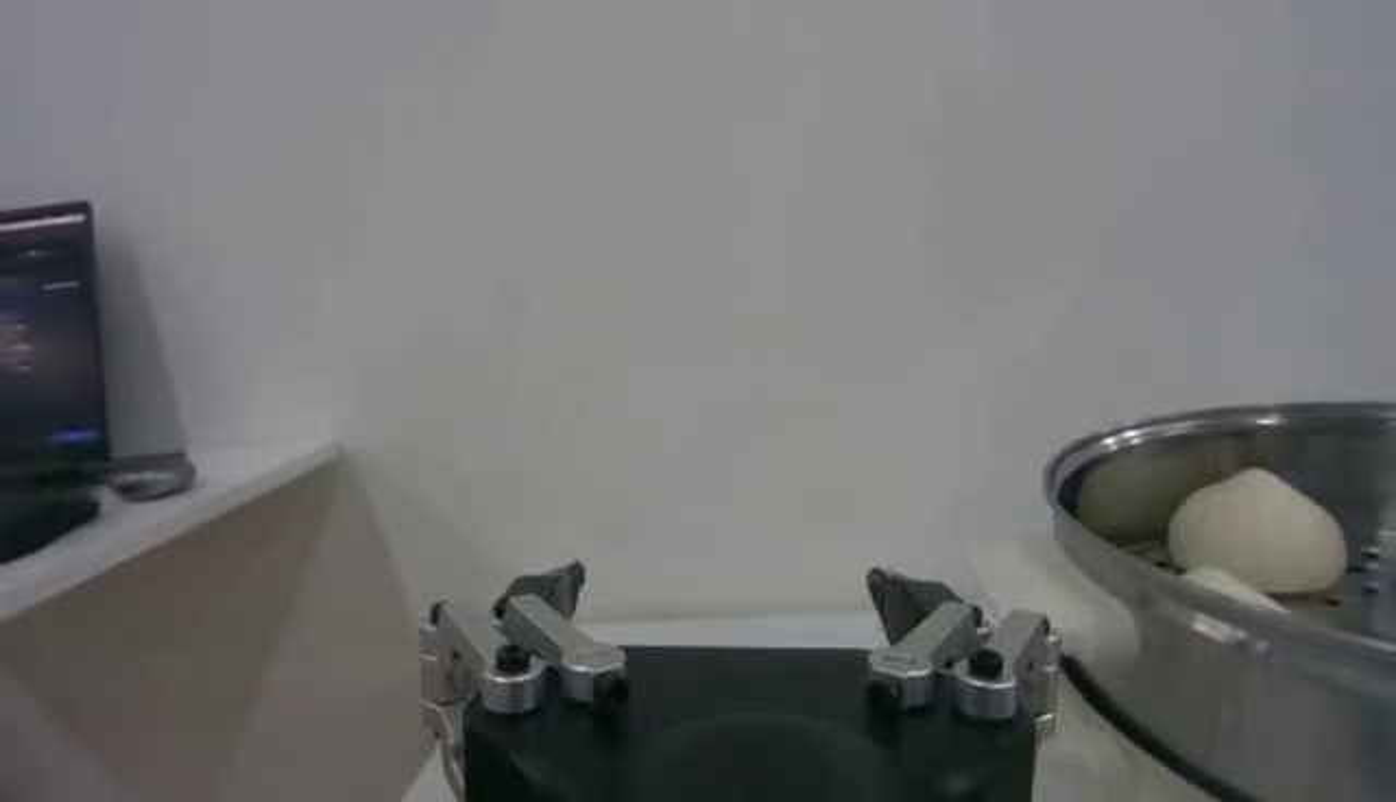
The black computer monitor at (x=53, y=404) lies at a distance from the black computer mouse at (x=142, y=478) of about 22.6 centimetres.
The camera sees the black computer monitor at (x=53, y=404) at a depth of 70.2 centimetres.
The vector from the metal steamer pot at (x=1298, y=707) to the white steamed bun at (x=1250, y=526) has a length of 18.3 centimetres.
